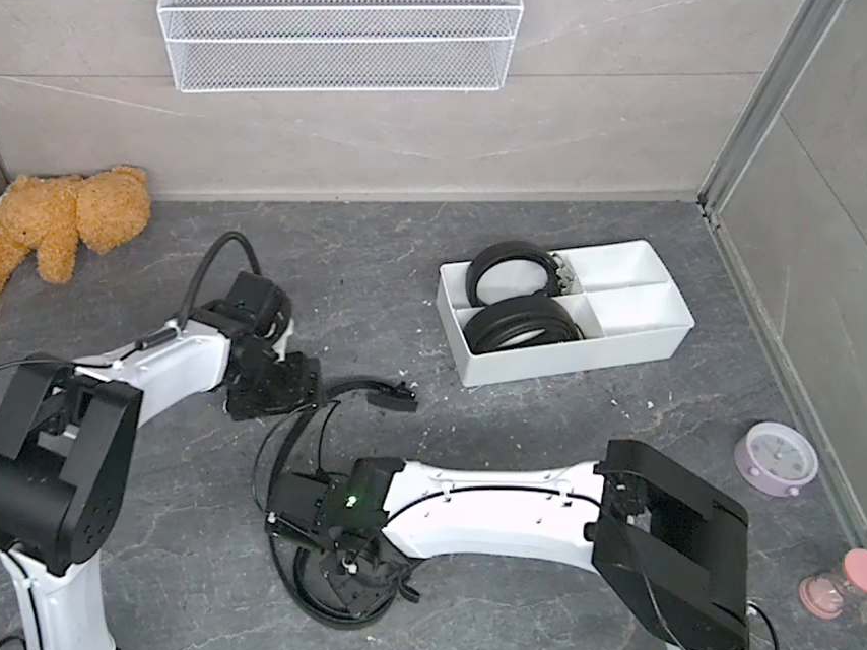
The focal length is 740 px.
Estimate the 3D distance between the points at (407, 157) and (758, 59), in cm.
52.7
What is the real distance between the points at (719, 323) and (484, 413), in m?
0.39
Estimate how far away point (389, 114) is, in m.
1.15
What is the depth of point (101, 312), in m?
1.09
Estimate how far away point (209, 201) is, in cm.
124.5
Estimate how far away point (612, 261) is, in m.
1.06
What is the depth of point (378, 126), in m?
1.16
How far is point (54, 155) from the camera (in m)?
1.20
